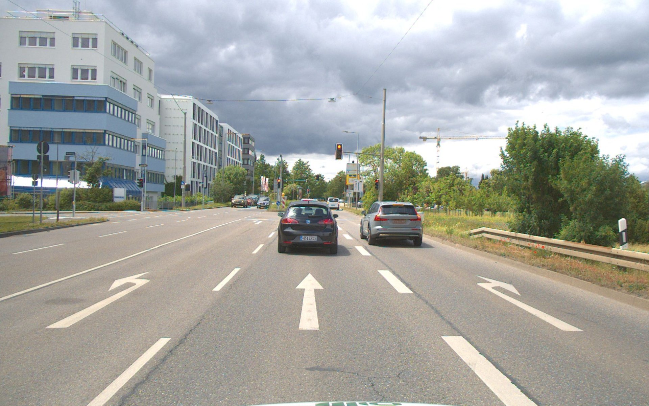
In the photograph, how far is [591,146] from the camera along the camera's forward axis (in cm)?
1443

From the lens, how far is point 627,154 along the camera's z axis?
505 inches

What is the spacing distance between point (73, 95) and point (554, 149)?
205 ft

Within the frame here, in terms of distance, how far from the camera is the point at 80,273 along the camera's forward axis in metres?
11.0

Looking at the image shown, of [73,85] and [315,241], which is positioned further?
[73,85]

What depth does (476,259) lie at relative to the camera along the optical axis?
1473cm

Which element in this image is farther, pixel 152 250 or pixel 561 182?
pixel 152 250

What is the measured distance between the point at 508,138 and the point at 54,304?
11943mm

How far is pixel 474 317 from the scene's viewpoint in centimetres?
719

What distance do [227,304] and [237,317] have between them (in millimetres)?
848

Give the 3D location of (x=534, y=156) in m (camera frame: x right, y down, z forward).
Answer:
(5.37, -1.09, 14.33)

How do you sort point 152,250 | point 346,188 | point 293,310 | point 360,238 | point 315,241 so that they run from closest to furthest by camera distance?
point 293,310, point 315,241, point 152,250, point 360,238, point 346,188

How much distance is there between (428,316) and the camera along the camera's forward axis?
7314 millimetres

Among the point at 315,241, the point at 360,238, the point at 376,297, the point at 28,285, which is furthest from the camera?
the point at 360,238

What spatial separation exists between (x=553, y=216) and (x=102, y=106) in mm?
66174

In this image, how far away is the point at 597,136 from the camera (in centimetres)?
1527

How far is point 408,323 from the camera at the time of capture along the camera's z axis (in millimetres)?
6846

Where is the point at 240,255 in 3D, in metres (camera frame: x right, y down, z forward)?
(-2.41, 1.44, 14.67)

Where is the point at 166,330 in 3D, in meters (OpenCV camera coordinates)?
(-1.90, 1.45, 6.37)

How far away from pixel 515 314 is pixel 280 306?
129 inches

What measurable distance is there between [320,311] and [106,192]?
52872 millimetres

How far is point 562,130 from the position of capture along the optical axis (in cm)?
1560
